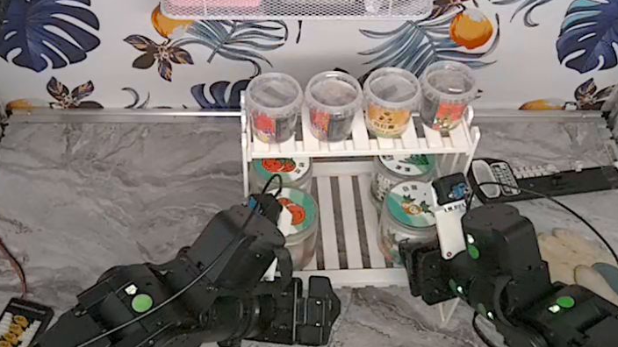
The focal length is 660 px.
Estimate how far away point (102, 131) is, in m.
1.220
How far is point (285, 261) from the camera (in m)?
0.552
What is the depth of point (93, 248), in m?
1.057
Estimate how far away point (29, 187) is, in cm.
114.2
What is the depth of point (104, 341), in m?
0.473
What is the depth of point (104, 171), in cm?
115.7
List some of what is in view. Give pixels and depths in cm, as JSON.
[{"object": "clear jar", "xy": [392, 95], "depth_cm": 79.5}, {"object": "clear jar", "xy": [449, 89], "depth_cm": 79.8}]
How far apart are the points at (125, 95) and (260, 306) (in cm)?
75.2
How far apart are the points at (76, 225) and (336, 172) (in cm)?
44.5
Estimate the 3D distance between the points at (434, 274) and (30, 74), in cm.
84.4
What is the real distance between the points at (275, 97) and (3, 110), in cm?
70.2
